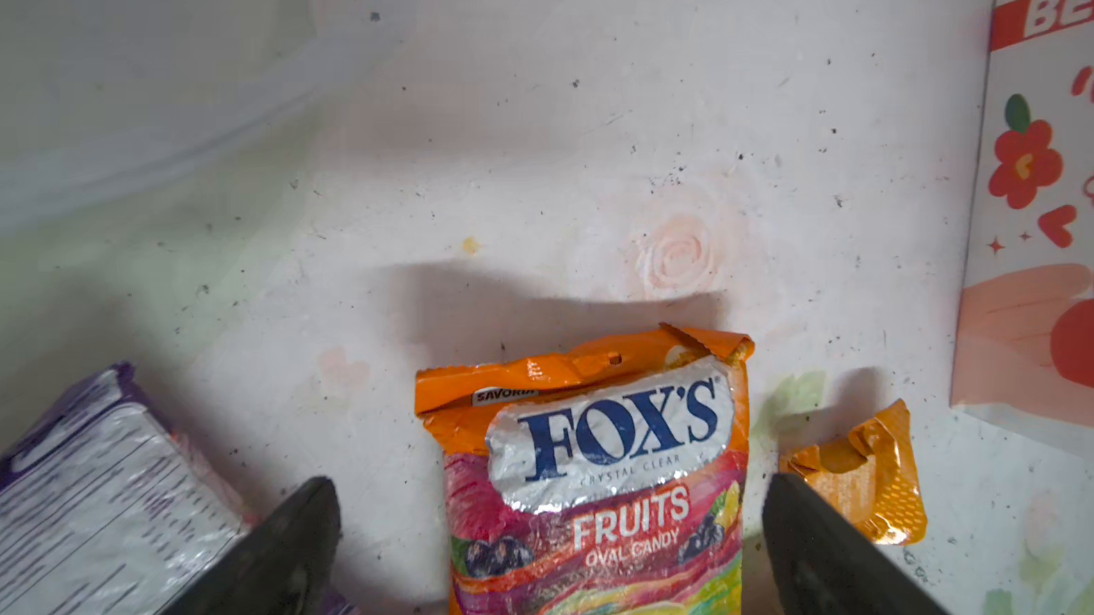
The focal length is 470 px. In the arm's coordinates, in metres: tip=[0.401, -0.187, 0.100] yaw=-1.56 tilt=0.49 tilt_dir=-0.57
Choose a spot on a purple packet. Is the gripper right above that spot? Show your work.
Purple packet: at (70, 524)
Where the gripper would land: (497, 389)
Error right in the picture ≈ -0.113 m
Error up in the picture ≈ -0.021 m
Picture right, in the arm's axes = (cos(yaw), sin(yaw)) = (cos(-1.56), sin(-1.56)) = (0.011, -1.000)
Picture up, in the arm's axes = (-sin(yaw), cos(yaw)) = (1.000, 0.011)
Move = error right * picture right + error up * picture up = -0.113 * (0.011, -1.000) + (-0.021) * (1.000, 0.011) = (-0.022, 0.113) m
Goal = tip + move = (0.401, -0.187) + (-0.022, 0.113) = (0.379, -0.074) m
Length of the move = sqrt((-0.022)^2 + 0.113^2) = 0.115 m
Lined up (within 0.02 m)? 0.115 >= 0.02, so no
